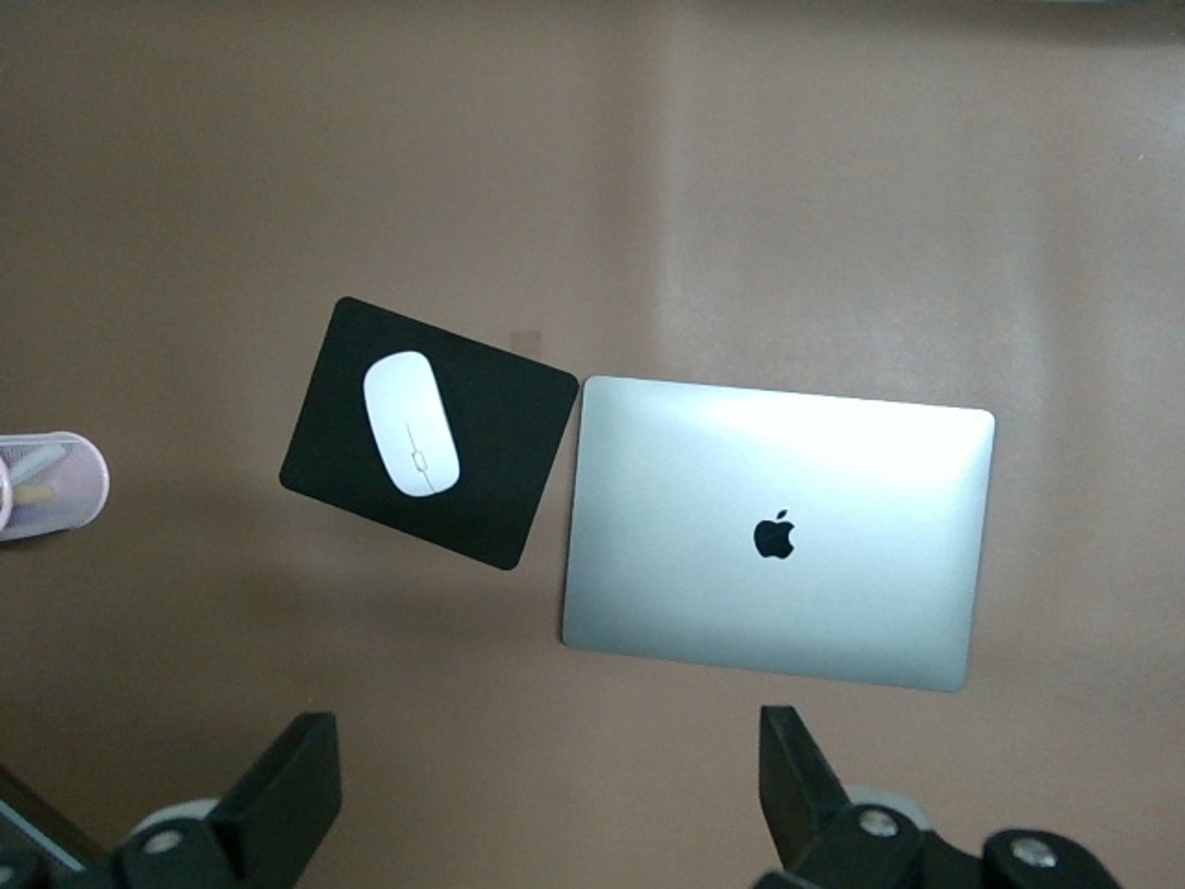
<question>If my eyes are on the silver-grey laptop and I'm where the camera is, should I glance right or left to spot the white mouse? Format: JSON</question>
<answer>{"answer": "left"}</answer>
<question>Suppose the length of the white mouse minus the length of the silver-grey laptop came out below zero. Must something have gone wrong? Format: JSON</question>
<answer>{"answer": "no"}</answer>
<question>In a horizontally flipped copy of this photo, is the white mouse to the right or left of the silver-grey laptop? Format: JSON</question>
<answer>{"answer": "right"}</answer>
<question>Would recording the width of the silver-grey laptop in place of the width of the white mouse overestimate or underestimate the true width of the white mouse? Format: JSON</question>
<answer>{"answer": "overestimate"}</answer>
